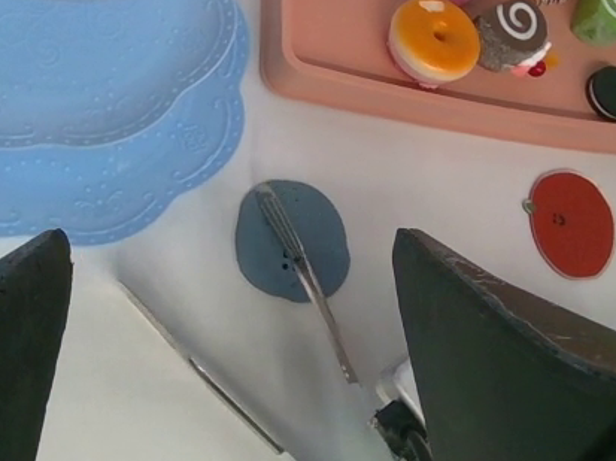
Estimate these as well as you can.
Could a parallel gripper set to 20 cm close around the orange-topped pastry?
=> Yes.
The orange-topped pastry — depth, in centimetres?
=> 46.7 cm.
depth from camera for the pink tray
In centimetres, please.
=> 49.6 cm.
